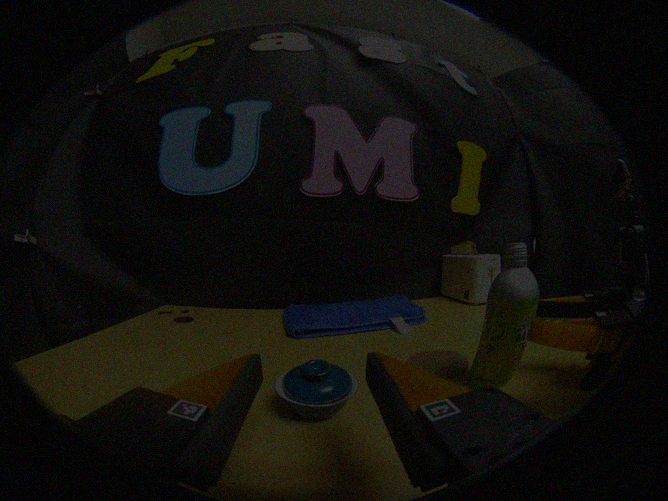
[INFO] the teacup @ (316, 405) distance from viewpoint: 140 mm
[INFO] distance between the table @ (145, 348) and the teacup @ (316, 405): 321 mm
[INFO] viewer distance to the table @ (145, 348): 242 mm
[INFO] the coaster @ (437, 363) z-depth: 254 mm
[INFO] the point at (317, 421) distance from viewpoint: 153 mm
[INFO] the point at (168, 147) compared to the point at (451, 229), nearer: the point at (168, 147)
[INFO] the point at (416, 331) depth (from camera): 400 mm
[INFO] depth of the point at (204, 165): 470 mm
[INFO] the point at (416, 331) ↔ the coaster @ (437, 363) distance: 147 mm
